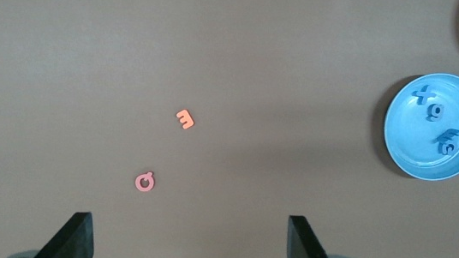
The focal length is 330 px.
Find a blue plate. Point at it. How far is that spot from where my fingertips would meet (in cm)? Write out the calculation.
Where the fingertips would meet: pixel (190, 231), depth ≈ 16.4 cm
Blue plate: pixel (434, 117), depth ≈ 61.9 cm
Ahead = object depth − fingertip depth = 61.9 − 16.4 = 45.5 cm
Right of the fingertips ≈ 43.0 cm
Down from the fingertips ≈ -4.1 cm
Straight-line distance = √(ahead² + right² + down²) = √(45.5² + 43.0² + (-4.1)²) = 62.7 cm
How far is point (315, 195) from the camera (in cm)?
62.8
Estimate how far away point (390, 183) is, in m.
0.63
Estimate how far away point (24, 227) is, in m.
0.61
